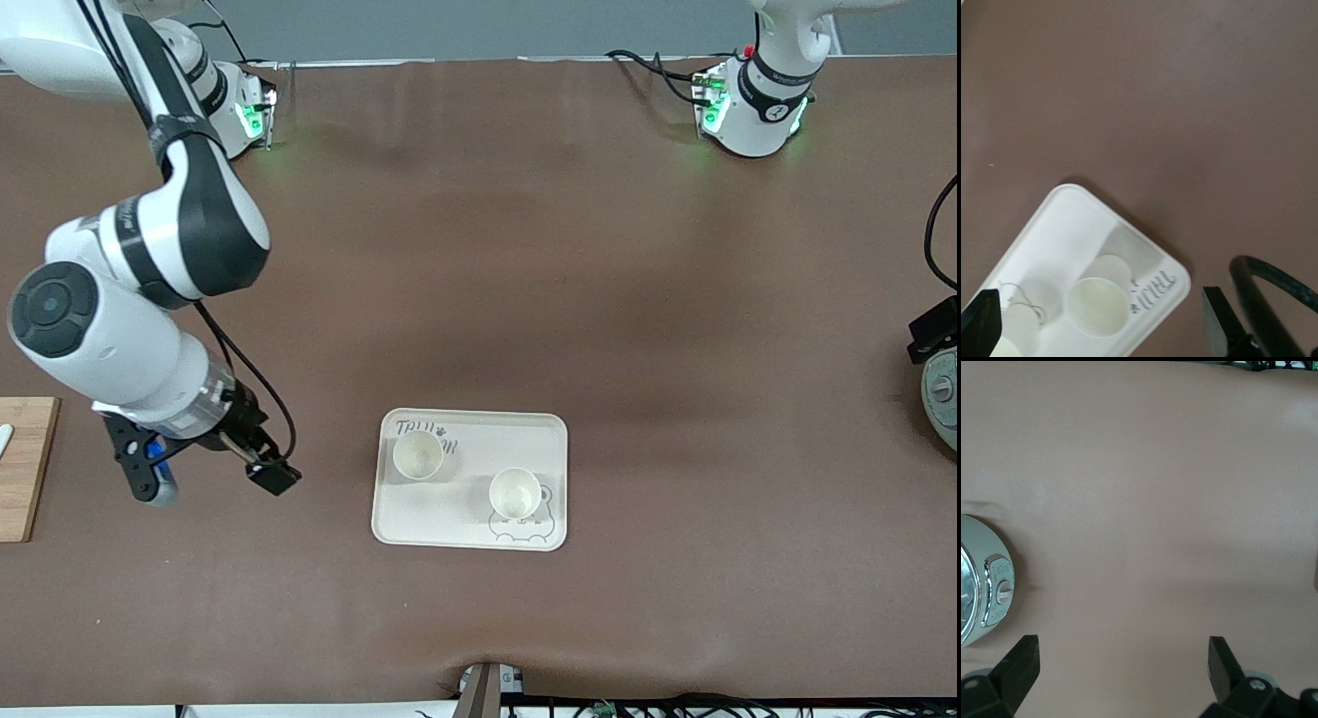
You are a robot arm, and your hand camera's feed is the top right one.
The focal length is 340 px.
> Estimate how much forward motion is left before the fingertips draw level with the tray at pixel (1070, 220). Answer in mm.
Roughly 289 mm ahead of the tips.
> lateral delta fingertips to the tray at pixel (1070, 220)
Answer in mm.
Maybe 57 mm to the left.
